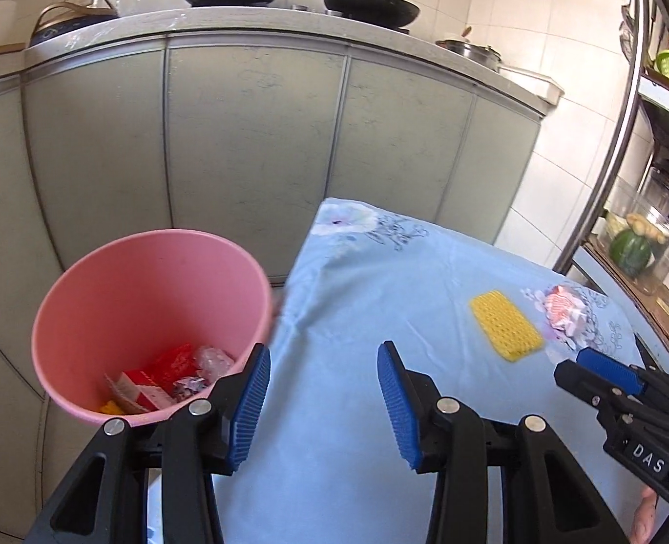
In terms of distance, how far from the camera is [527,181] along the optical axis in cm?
95.3

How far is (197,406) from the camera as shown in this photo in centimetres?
7.3

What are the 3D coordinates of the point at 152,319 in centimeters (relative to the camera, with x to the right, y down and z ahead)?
(-22.5, 5.9, 32.2)

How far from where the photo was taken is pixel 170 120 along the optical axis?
52.5 cm

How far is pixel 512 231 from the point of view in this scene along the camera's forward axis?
3.488ft

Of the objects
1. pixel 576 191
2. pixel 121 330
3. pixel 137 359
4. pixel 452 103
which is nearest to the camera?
pixel 121 330

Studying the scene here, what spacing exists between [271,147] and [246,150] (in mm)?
58

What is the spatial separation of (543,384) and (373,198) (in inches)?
27.35

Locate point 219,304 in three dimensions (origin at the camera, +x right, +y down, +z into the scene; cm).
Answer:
(-13.2, 3.7, 32.8)

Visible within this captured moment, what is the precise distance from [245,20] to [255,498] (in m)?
0.713

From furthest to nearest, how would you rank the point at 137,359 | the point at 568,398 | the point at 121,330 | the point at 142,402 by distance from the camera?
the point at 137,359
the point at 121,330
the point at 142,402
the point at 568,398

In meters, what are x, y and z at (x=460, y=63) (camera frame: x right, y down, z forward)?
(0.343, -0.558, 0.612)

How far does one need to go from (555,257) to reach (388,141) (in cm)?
74.2

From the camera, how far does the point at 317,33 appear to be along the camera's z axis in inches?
19.47

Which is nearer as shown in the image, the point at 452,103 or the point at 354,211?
the point at 354,211

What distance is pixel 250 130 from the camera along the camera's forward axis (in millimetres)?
608

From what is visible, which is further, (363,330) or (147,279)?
(147,279)

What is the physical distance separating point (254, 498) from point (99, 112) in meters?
0.736

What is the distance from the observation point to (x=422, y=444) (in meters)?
0.067

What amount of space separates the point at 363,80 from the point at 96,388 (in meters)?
0.758

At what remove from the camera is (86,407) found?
0.581 ft

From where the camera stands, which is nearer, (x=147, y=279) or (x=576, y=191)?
(x=147, y=279)

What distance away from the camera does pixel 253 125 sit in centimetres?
60.3
